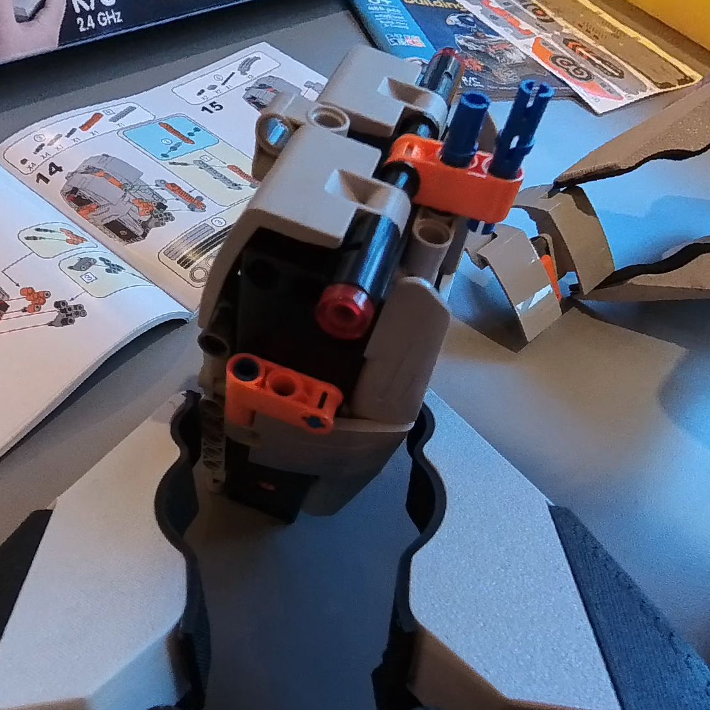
Measured from the camera, the farther of the point at (660, 42) and the point at (21, 422) is the point at (660, 42).
Of the point at (393, 399) and the point at (146, 653), the one with the larger depth is the point at (393, 399).
The range from the camera to the point at (123, 582) is 70 mm.
Given the point at (23, 685) and the point at (302, 585), the farther one from the lens is the point at (302, 585).
Between the point at (660, 42) and the point at (393, 399), the distance is 500 mm.
